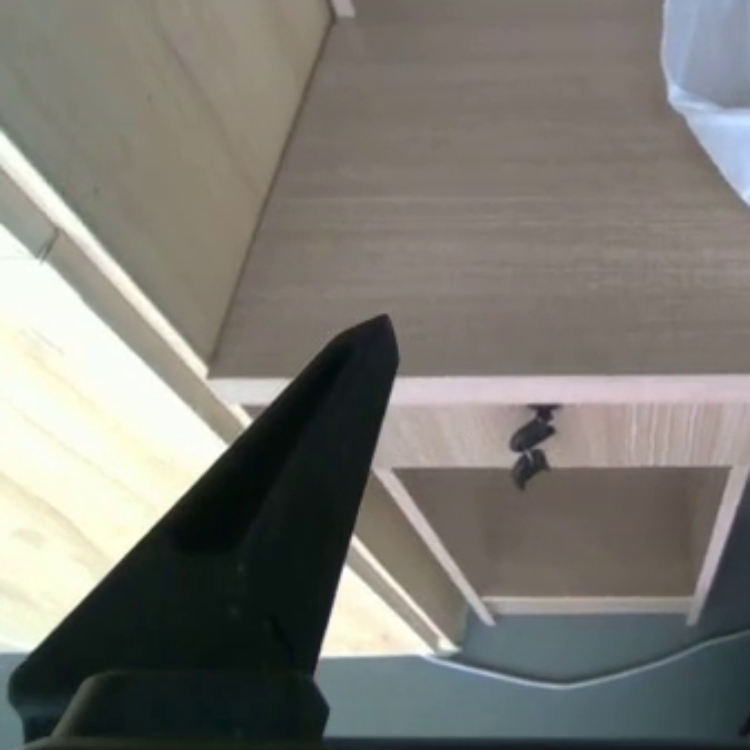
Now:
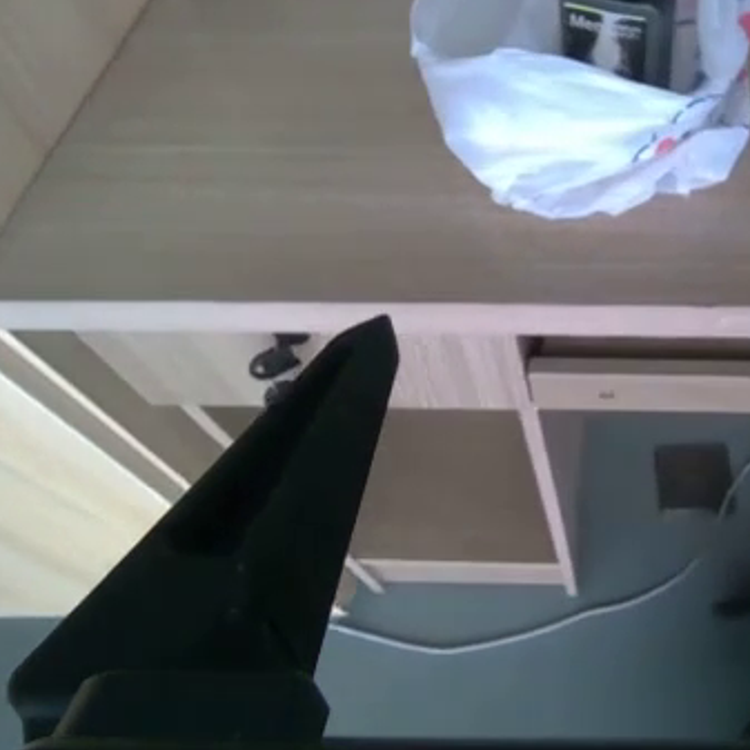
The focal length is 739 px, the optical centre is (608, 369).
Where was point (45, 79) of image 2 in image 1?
[259, 126]
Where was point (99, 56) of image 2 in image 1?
[293, 96]
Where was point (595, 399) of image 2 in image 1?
out of view
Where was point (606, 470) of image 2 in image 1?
hidden
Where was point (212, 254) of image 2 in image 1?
[478, 322]
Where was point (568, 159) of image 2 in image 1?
out of view
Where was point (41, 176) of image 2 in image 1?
[261, 234]
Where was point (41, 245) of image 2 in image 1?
[283, 315]
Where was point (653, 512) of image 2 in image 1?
out of view
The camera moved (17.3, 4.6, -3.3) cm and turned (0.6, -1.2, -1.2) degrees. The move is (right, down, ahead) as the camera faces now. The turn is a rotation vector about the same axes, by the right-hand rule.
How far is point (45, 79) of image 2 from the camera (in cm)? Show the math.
In image 1: (259, 126)
Lens distortion: too large to triangulate
Depth by eye: about 47.8 cm
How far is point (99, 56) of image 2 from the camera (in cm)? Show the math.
In image 1: (293, 96)
Lens distortion: too large to triangulate
Depth by eye: about 52.6 cm
